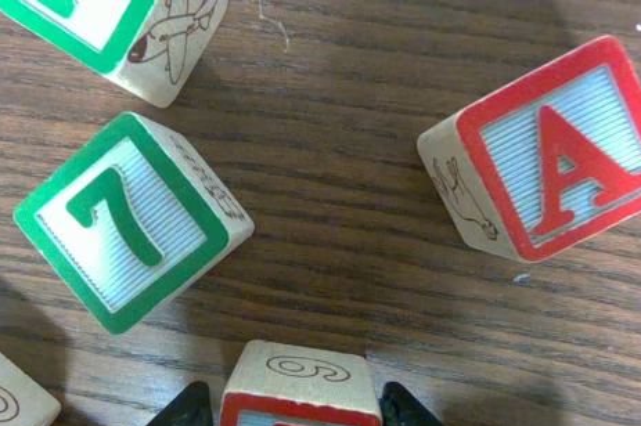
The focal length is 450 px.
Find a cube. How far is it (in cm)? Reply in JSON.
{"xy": [550, 159], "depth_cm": 7.4}
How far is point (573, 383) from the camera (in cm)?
10.8
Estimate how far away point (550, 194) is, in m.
0.075
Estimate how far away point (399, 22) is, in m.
0.102
